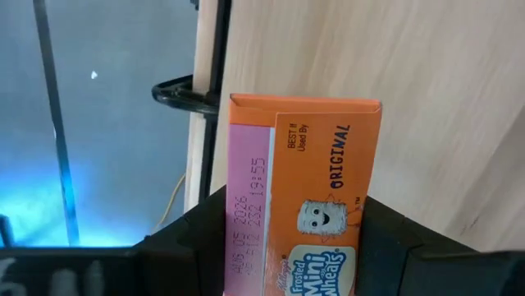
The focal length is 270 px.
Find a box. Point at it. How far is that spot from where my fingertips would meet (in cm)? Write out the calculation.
Where the fingertips would meet: pixel (289, 196), depth ~ 11.0 cm
Box: pixel (303, 139), depth ~ 6.9 cm
Ahead = object depth - fingertip depth = 6.9 - 11.0 = -4.1 cm
Right of the fingertips ~ 0.0 cm
Down from the fingertips ~ -2.2 cm
Total distance = sqrt(ahead**2 + right**2 + down**2) = sqrt((-4.1)**2 + 0.0**2 + (-2.2)**2) = 4.7 cm
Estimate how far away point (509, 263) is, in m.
0.038
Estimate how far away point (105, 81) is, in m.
1.306
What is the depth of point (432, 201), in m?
0.197
